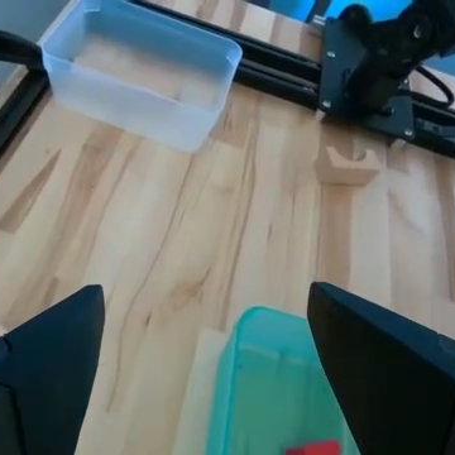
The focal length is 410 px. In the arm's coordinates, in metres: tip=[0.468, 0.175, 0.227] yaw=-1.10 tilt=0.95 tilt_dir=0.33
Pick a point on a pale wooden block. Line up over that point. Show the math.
Pale wooden block: at (196, 408)
Spot straight below the gripper: (126, 430)
Error right in the picture ≈ 0.052 m
Error up in the picture ≈ 0.017 m
Picture right, in the arm's axes = (cos(yaw), sin(yaw)) = (cos(-1.10), sin(-1.10)) = (0.454, -0.891)
Picture up, in the arm's axes = (-sin(yaw), cos(yaw)) = (0.891, 0.454)
Move = error right × picture right + error up × picture up = 0.052 × (0.454, -0.891) + 0.017 × (0.891, 0.454) = (0.039, -0.039) m
Target = tip + move = (0.468, 0.175) + (0.039, -0.039) = (0.507, 0.136) m
Distance to move = √(0.039² + (-0.039)²) = 0.055 m
Already lined up (within 0.02 m)? 0.055 ≥ 0.02, so no
